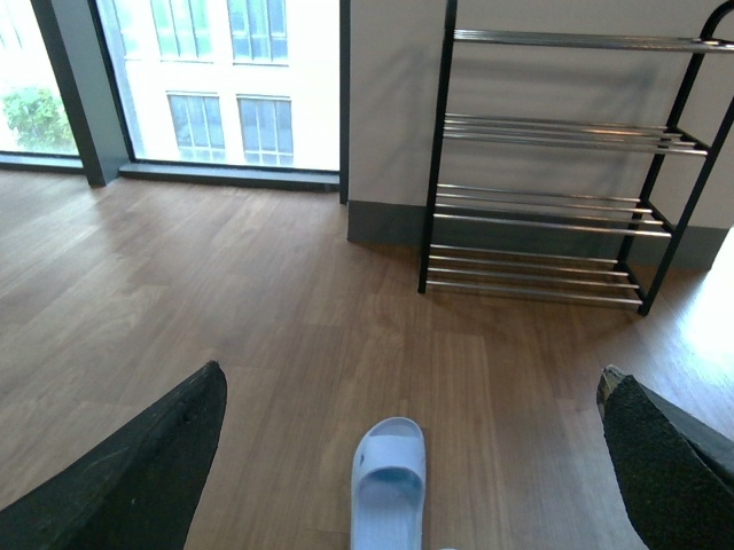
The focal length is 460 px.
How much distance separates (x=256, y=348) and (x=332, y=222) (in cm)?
57.3

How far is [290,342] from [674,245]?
79.0cm

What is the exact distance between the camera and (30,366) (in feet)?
2.64

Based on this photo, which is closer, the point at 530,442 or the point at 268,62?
the point at 530,442

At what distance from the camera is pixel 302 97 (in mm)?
1653

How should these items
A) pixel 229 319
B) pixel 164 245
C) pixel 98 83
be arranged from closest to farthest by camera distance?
pixel 229 319, pixel 164 245, pixel 98 83

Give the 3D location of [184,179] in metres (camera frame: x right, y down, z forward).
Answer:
(-0.657, -0.365, 1.641)

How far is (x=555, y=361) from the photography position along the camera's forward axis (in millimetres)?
820

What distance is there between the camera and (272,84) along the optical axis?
163.9cm

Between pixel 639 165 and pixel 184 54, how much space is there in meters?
1.51

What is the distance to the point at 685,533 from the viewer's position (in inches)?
2.93

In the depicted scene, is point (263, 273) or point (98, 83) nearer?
point (263, 273)

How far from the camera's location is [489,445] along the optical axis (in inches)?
26.65

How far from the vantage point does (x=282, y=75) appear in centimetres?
162.1

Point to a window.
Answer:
[228,81]

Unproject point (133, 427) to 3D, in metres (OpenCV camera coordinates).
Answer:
(-0.040, 0.025, 0.077)

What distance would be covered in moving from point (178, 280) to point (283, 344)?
366mm

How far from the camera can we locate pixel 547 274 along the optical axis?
1076mm
